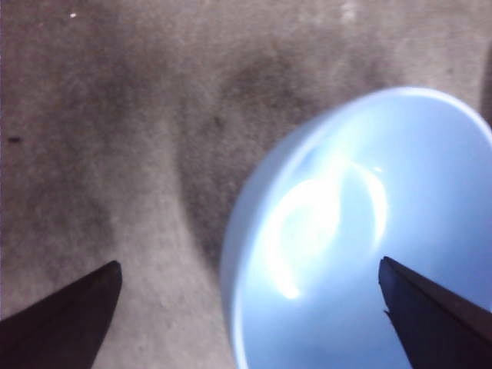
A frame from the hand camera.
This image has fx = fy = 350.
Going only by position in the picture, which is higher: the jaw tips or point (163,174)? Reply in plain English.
In the picture, point (163,174) appears higher than the jaw tips.
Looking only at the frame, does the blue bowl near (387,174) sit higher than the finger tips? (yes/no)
Yes.
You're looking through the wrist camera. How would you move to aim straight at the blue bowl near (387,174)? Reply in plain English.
Needs 6.6 centimeters to the right and 1.5 centimeters up to point at the blue bowl.
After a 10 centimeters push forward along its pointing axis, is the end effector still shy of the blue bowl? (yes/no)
no
